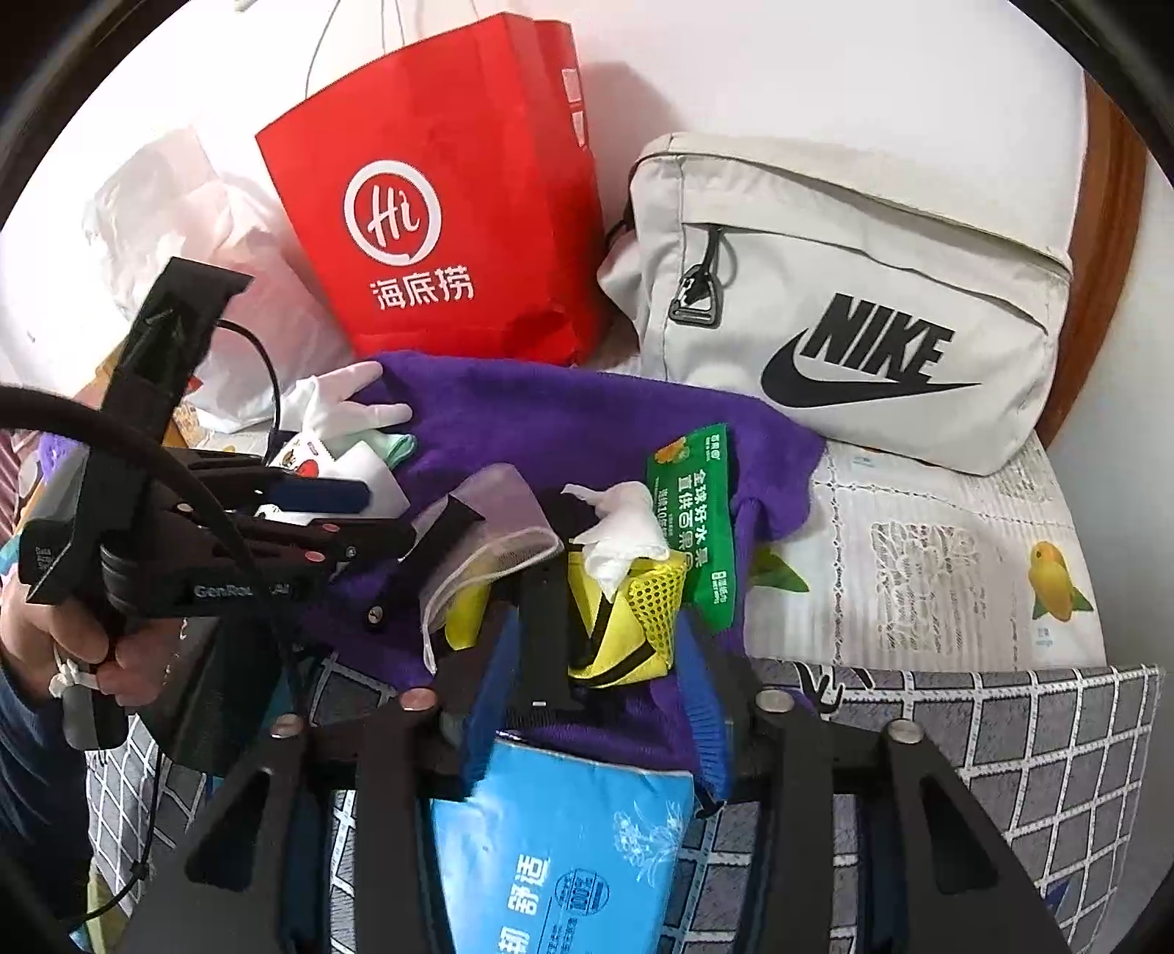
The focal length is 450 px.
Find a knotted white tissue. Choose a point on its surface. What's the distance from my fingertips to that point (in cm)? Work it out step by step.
Where the fingertips would meet: at (599, 623), depth ≈ 12.9 cm
Knotted white tissue: at (625, 534), depth ≈ 19.1 cm
Ahead = object depth - fingertip depth = 19.1 - 12.9 = 6.2 cm
Right of the fingertips ≈ 1.1 cm
Down from the fingertips ≈ -2.2 cm
Straight-line distance = √(ahead² + right² + down²) = √(6.2² + 1.1² + (-2.2)²) = 6.7 cm
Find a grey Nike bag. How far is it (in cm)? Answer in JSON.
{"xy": [853, 289], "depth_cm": 20.2}
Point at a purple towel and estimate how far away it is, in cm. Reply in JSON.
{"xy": [564, 425], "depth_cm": 30.1}
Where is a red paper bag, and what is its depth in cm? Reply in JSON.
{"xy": [434, 180], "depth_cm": 22.1}
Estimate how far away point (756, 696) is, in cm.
7.7
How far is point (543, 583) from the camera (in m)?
0.198
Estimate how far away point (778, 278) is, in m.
0.217
